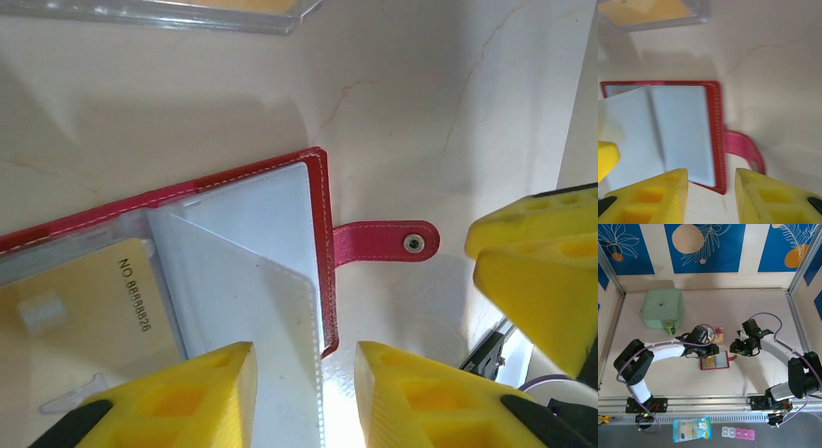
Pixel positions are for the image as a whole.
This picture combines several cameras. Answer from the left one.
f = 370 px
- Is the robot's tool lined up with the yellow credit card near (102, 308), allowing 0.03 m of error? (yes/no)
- no
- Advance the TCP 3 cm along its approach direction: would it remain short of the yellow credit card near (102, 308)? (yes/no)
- no
